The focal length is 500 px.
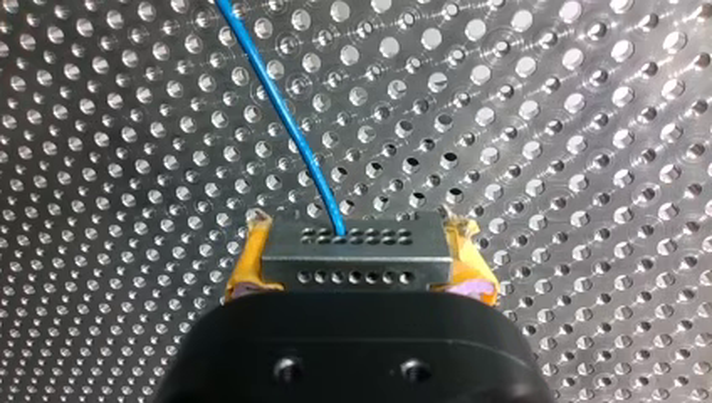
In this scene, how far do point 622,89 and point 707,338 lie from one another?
0.151m

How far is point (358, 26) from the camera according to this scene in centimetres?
23.5

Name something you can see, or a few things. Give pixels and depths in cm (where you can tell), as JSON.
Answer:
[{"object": "perforated table", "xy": [546, 126], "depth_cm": 23.8}, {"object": "blue cable", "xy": [284, 106]}, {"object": "grey connector", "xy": [353, 261], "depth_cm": 11.9}]

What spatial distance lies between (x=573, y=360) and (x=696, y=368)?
65 millimetres

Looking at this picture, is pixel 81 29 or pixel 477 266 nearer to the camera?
pixel 477 266

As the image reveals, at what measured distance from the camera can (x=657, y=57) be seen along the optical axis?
21.4 cm

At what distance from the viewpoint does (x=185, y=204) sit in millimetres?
307

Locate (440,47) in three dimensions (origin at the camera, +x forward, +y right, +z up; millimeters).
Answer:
(232, 40, 73)

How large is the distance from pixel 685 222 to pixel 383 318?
0.223 meters

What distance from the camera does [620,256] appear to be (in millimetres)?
260

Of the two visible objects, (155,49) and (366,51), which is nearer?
(366,51)

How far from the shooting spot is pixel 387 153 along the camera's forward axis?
0.862 feet

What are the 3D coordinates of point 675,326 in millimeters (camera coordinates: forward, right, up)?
(272, 173, -64)

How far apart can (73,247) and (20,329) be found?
0.388ft

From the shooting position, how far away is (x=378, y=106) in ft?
0.823

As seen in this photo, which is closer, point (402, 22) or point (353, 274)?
point (353, 274)

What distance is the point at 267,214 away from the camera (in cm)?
29.6

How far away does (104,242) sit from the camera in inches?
13.27
